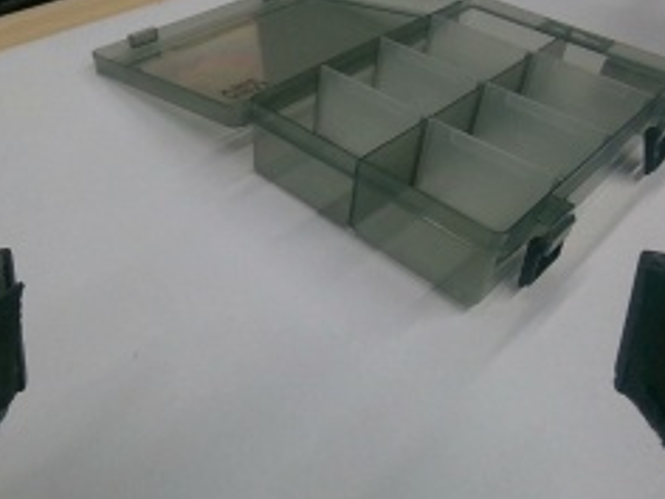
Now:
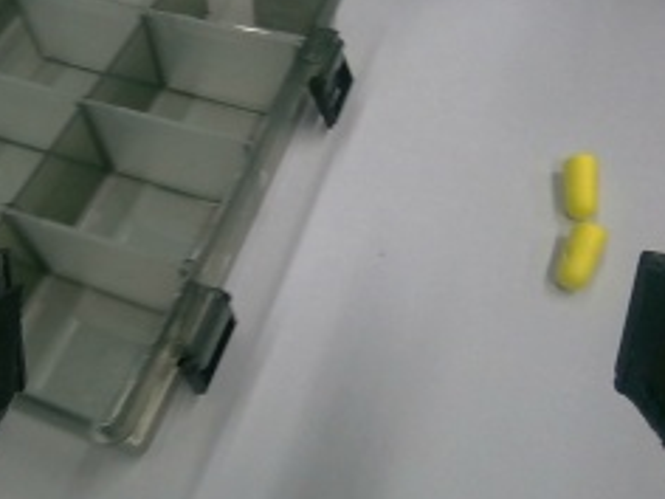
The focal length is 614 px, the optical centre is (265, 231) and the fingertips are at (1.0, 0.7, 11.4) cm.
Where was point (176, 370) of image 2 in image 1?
[524, 247]
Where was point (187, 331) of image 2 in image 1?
[548, 219]
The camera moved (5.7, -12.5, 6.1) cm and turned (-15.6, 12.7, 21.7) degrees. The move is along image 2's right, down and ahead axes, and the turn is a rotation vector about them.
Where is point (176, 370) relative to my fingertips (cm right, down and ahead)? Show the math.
Same point in image 1: (524, 247)
Lens distortion: small
Corrected for the turn = (524, 247) rotated by (15.6, -12.7, -21.7) degrees = (343, 13)
Disparity in y = 13 - 370 = -357 px
Pixels from centre = 13 - 231 = -218 px
Depth = (focal length * move down - pixels from centre * move ahead) / disparity = (614 * (-12.5) - (-218) * 6.1) / (-357) = (-7675 - (-1329.8)) / (-357) = -6345.2 / (-357) = 17.8 cm
Right of the camera = (x - centre x) * depth / focal length = (176 - 265) * 17.8 / 614 = -2.6 cm
Down from the camera = (y - centre y) * depth / focal length = (370 - 231) * 17.8 / 614 = 4.0 cm
Offset = (right, down, depth) - fingertips = (-2.6, 4.0, 17.8) - (1.0, 0.7, 11.4) = (-3.6, 3.3, 6.4) cm
If I closed now, would that point be between the fingertips? no
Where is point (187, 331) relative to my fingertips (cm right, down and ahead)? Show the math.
Same point in image 1: (548, 219)
Lens distortion: small
Corrected for the turn = (548, 219) rotated by (15.6, -12.7, -21.7) degrees = (356, -23)
Disparity in y = -23 - 331 = -354 px
Pixels from centre = -23 - 231 = -254 px
Depth = (focal length * move down - pixels from centre * move ahead) / disparity = (614 * (-12.5) - (-254) * 6.1) / (-354) = (-7675 - (-1549.4)) / (-354) = -6125.6 / (-354) = 17.3 cm
Right of the camera = (x - centre x) * depth / focal length = (187 - 265) * 17.3 / 614 = -2.2 cm
Down from the camera = (y - centre y) * depth / focal length = (331 - 231) * 17.3 / 614 = 2.8 cm
Offset = (right, down, depth) - fingertips = (-2.2, 2.8, 17.3) - (1.0, 0.7, 11.4) = (-3.2, 2.1, 5.9) cm
If I closed now, would that point be between the fingertips? no
